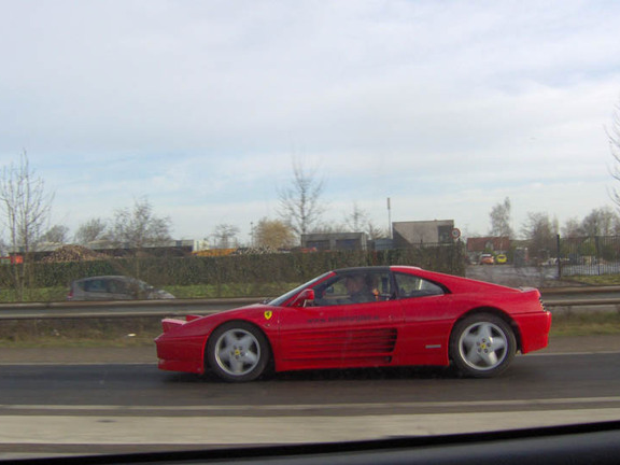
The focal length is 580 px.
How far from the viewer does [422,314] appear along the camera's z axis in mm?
6246

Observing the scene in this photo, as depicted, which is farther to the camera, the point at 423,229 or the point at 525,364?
the point at 423,229

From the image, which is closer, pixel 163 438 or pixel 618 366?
pixel 163 438

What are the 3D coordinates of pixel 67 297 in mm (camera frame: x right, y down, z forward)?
(-6415, 1723, 15336)

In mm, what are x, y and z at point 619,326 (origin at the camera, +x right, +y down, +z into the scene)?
(5604, 1706, 10372)

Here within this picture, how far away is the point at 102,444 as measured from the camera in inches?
157

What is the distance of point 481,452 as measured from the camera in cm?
294

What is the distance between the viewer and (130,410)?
5.29 meters

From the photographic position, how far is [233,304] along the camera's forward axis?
37.0 ft

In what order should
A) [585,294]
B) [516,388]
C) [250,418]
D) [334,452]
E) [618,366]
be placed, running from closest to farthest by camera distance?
[334,452], [250,418], [516,388], [618,366], [585,294]

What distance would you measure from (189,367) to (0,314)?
661 centimetres

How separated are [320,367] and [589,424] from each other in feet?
10.5

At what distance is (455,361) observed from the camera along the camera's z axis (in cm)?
621

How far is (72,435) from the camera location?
14.1 feet

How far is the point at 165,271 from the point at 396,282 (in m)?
10.2

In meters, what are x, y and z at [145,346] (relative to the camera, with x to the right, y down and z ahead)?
(-2.81, 1.94, 9.90)

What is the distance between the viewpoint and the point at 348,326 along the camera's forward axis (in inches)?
246

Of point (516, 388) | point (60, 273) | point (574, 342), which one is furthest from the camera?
point (60, 273)

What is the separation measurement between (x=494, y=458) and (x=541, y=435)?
23.2 inches

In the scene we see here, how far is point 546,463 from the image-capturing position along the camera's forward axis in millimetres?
2825

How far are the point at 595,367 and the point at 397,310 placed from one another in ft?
8.57

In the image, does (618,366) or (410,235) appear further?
(410,235)

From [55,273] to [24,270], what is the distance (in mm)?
1419
